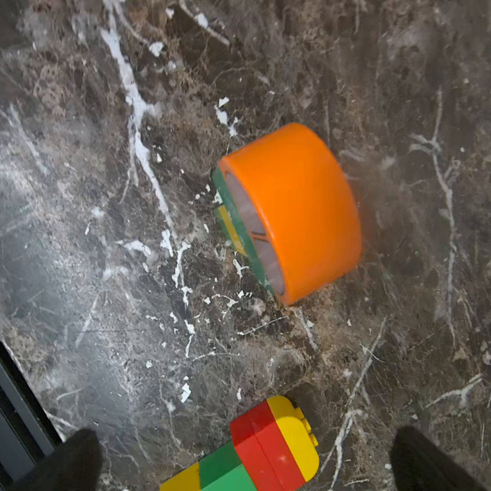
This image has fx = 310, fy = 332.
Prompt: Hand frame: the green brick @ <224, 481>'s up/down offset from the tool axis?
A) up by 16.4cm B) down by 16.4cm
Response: B

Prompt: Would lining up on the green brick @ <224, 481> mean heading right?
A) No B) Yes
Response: A

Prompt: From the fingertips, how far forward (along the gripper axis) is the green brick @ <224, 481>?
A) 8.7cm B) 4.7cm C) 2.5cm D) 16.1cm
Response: A

